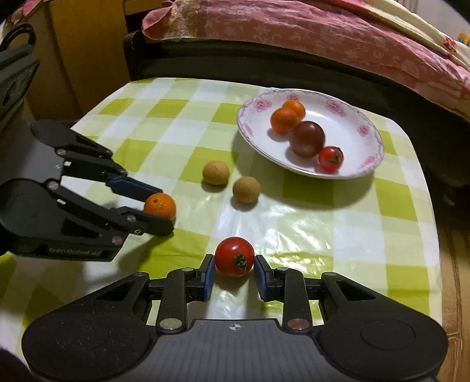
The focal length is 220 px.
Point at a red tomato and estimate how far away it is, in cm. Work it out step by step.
Location: (233, 256)
Endpoints: (232, 276), (236, 236)
Size in pixels = sqrt((236 - 232)^2 + (276 - 236)^2) = 40 px
Actual size ≈ 2.7 cm
Distance from the camera = focal length * actual size / size in pixels = 220 * 2.7 / 40 = 14.8 cm
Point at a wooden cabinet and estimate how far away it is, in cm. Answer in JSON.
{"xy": [79, 53], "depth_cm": 43.7}
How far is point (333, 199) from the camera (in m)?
0.207
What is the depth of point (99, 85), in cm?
58.3
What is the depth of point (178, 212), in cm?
20.4
